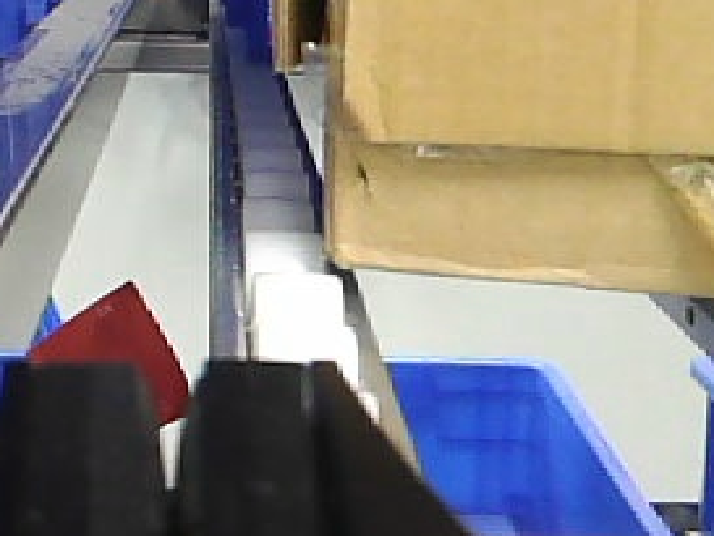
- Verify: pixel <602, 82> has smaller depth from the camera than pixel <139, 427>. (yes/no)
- no
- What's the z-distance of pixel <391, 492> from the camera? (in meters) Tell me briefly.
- 0.094 metres, roughly.
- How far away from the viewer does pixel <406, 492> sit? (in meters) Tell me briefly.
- It's 0.094 metres away.
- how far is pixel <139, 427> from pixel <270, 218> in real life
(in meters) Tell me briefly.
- The distance is about 0.265 metres.
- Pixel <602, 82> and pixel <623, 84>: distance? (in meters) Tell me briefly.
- roughly 0.005 metres
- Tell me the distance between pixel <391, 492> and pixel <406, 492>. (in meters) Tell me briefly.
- I'd say 0.001 metres.
